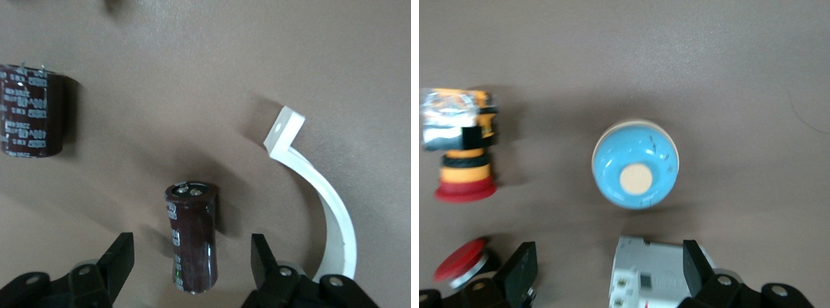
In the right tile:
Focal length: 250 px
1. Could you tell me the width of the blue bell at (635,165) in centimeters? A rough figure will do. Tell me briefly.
In reality, the blue bell at (635,165) is 6 centimetres wide.
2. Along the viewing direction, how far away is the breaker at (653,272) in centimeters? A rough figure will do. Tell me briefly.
The estimated depth of the breaker at (653,272) from the camera is 17 centimetres.
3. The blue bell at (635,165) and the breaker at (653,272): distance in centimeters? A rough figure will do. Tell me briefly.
distance from the blue bell at (635,165) to the breaker at (653,272) is roughly 8 centimetres
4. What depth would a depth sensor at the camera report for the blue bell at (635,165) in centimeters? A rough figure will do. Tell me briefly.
The blue bell at (635,165) appears at a camera distance of 16 centimetres.
